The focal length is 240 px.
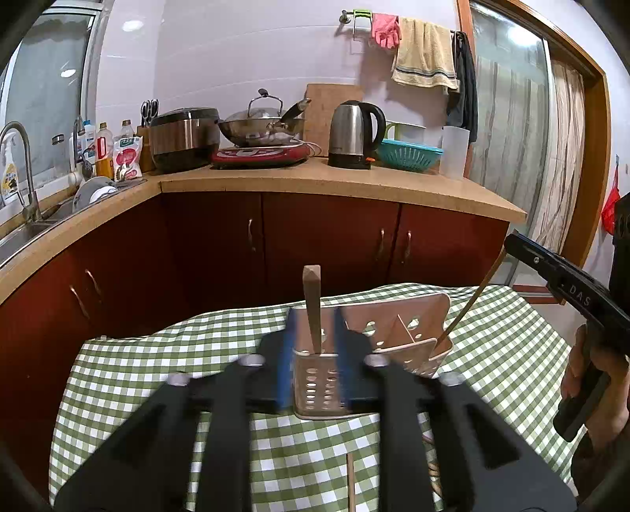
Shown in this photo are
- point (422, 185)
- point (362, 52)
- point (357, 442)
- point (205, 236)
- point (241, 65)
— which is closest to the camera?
point (357, 442)

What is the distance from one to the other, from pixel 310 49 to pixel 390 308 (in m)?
1.16

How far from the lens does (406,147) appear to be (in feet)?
2.44

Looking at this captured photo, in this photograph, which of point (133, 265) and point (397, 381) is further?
point (133, 265)

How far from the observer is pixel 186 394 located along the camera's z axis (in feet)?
0.18

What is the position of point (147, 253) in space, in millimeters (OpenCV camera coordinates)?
(-515, -2, 618)

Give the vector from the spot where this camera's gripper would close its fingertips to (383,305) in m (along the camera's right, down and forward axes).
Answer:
(0.073, 0.019, 0.118)

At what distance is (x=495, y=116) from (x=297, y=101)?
47.07 inches

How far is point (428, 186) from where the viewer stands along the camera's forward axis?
60.7 cm

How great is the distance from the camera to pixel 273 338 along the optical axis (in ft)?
0.31

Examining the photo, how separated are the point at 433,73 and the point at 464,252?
0.78 metres

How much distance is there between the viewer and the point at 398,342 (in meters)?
0.26

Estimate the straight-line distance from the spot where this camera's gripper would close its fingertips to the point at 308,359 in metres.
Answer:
0.08

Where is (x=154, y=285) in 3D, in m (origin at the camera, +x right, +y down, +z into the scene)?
(-0.517, 0.099, 0.655)

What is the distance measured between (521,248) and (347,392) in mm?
196

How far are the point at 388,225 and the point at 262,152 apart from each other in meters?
0.43

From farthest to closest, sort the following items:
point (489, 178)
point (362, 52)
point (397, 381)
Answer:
point (489, 178)
point (362, 52)
point (397, 381)

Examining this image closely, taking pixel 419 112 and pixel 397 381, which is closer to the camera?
pixel 397 381

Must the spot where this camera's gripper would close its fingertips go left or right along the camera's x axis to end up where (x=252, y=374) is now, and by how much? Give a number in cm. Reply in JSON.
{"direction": "left", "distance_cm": 2.0}

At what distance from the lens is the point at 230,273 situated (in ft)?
2.48

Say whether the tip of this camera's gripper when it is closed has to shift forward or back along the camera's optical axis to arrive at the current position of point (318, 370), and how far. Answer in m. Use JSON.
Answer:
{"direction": "forward", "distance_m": 0.066}

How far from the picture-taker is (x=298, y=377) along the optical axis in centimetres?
20.4

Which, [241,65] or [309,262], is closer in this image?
[309,262]

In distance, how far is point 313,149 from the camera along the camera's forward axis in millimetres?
978

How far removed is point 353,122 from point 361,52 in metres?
0.53

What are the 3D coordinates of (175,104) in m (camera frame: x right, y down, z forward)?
(-0.782, -0.839, 1.000)

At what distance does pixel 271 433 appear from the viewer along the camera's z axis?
233 mm
